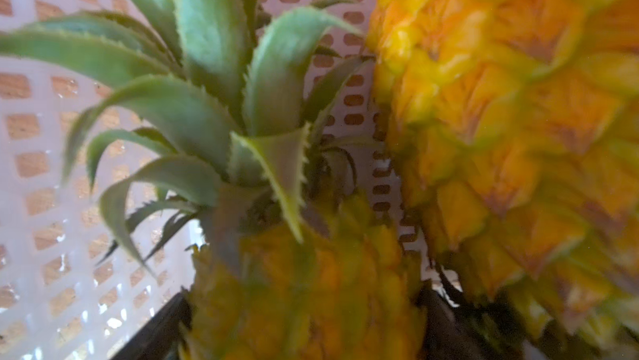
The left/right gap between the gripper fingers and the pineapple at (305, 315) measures 0.1cm left.
